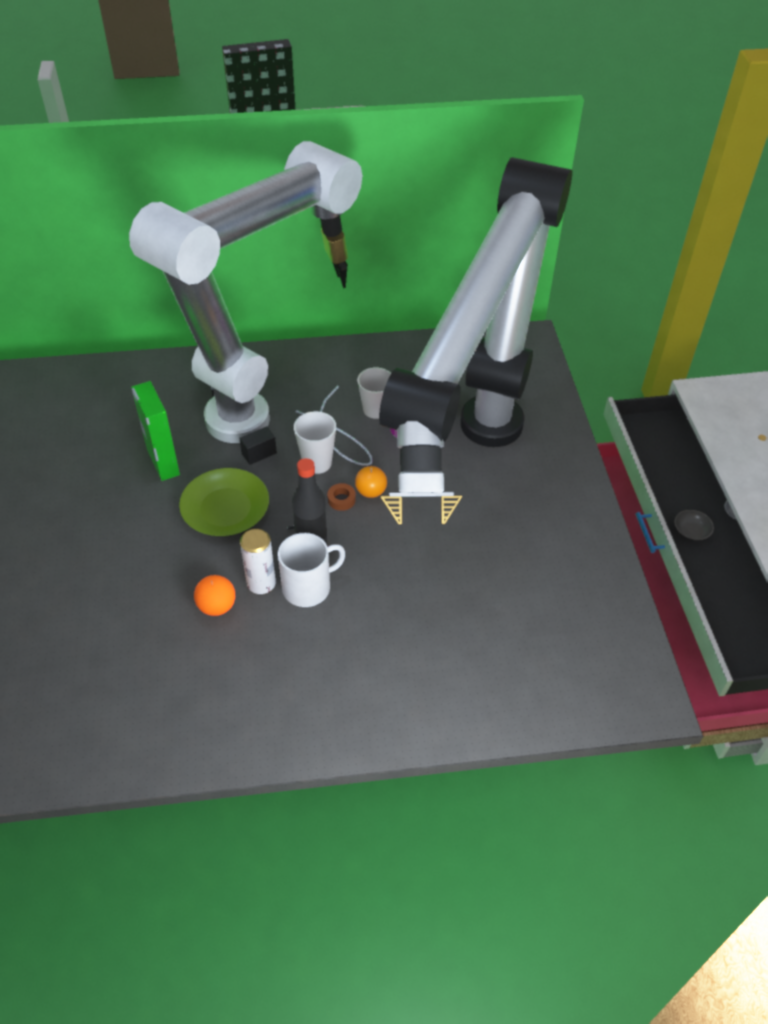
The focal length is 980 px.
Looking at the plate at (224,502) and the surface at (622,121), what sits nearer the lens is the plate at (224,502).
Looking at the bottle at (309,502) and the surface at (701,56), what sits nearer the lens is the bottle at (309,502).
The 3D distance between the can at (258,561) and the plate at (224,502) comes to 0.26 m.
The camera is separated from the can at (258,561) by 1.72 m.
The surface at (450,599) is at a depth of 1.80 m.
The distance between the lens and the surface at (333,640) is 1.74 m.
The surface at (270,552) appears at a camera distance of 1.73 m.
